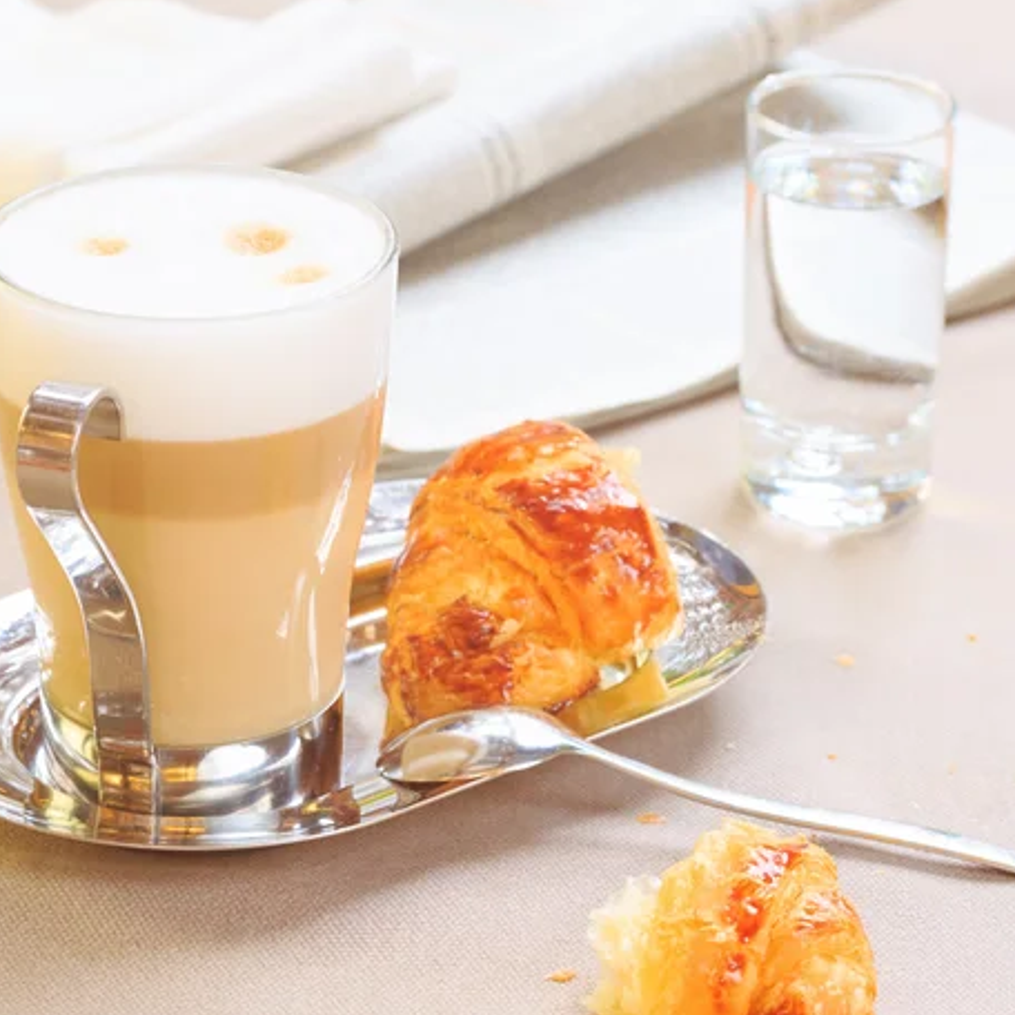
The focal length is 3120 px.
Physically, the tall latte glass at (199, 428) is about 11.9cm in length.
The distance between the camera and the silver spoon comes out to 62.8cm.
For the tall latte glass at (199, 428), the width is 7.6cm.
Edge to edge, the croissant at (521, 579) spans 5.5cm.
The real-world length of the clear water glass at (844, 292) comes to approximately 11.2cm.
